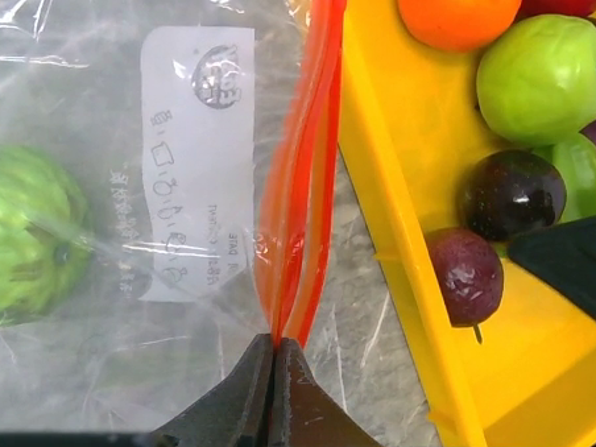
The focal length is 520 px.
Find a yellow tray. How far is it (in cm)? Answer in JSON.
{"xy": [549, 383], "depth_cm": 42.8}
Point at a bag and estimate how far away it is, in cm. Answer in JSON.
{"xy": [179, 100], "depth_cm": 28.2}
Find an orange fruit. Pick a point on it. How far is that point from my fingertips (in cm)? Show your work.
Where the fingertips would meet: at (279, 349), depth ≈ 14.9 cm
Orange fruit: at (452, 8), depth ≈ 29.1 cm
Ahead = object depth - fingertip depth = 29.1 - 14.9 = 14.2 cm
Right of the fingertips ≈ 9.3 cm
Down from the fingertips ≈ -17.7 cm
Total distance = √(ahead² + right² + down²) = √(14.2² + 9.3² + (-17.7)²) = 24.5 cm
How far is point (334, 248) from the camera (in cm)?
33.2
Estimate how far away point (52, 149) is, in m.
0.26
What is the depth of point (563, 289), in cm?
23.8
